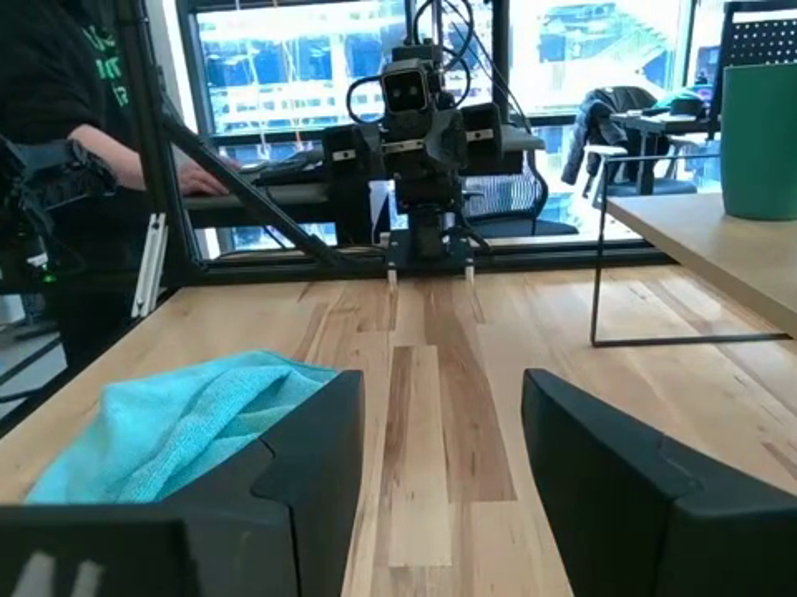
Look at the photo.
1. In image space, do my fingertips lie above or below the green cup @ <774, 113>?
below
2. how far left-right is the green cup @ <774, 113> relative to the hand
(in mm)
right: 235 mm
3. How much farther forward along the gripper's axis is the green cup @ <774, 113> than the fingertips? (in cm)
around 27 cm
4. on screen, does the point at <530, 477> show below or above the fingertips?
below
